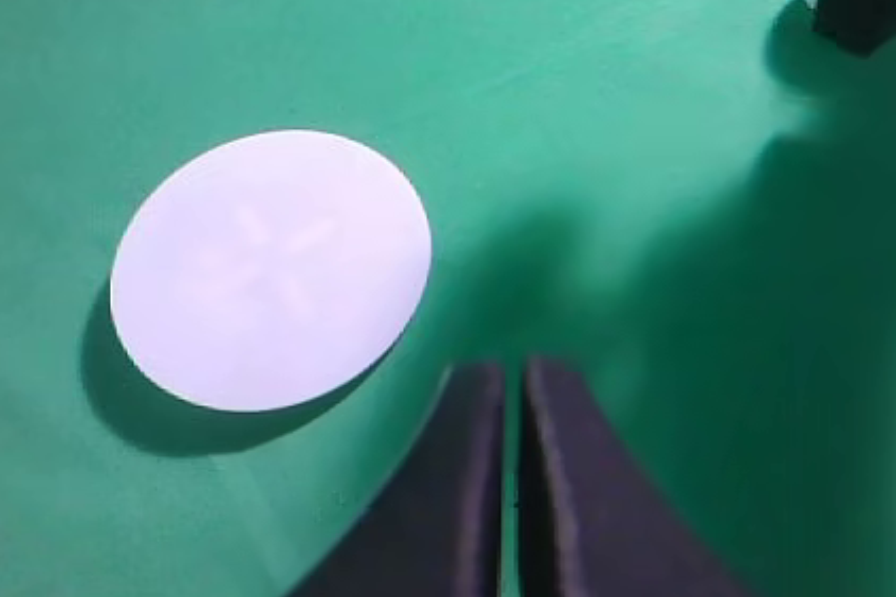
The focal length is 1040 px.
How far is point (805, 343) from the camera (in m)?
0.336
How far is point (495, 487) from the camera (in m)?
0.091
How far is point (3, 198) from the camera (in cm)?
43.9
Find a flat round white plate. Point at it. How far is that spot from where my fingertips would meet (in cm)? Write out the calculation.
Where the fingertips would meet: pixel (516, 441), depth ≈ 12.0 cm
Flat round white plate: pixel (272, 268), depth ≈ 38.5 cm
Ahead = object depth − fingertip depth = 38.5 − 12.0 = 26.5 cm
Right of the fingertips ≈ -8.5 cm
Down from the fingertips ≈ 0.6 cm
Total distance = √(ahead² + right² + down²) = √(26.5² + (-8.5)² + 0.6²) = 27.8 cm
